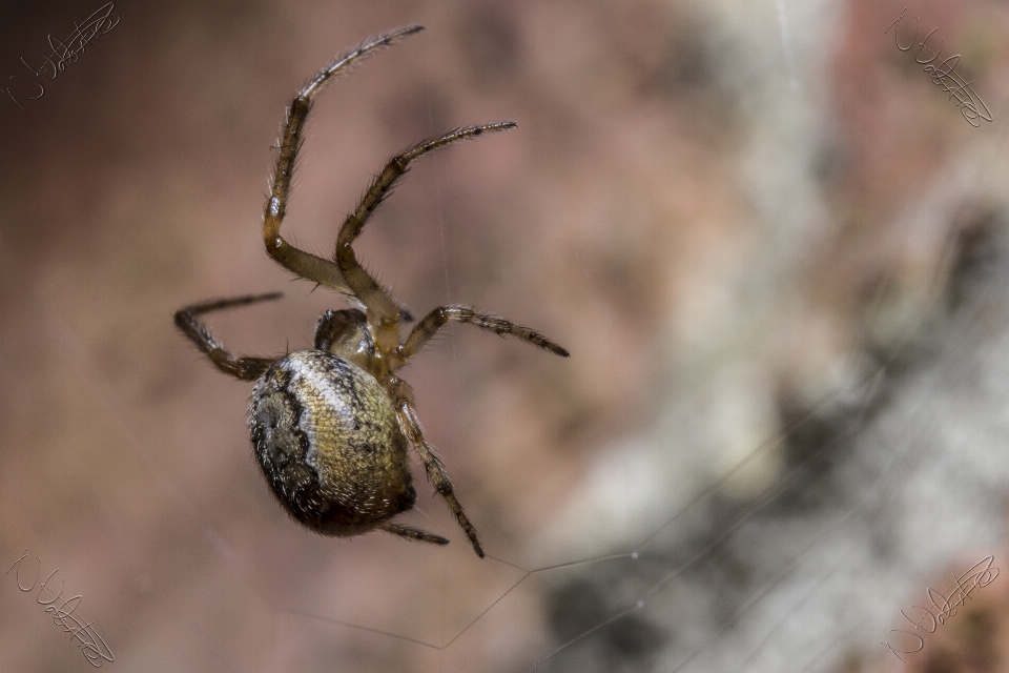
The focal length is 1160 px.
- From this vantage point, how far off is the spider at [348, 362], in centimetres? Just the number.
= 3.8
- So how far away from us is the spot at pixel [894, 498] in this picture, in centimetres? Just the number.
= 4.3
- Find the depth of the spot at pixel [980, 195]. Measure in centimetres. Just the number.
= 4.2
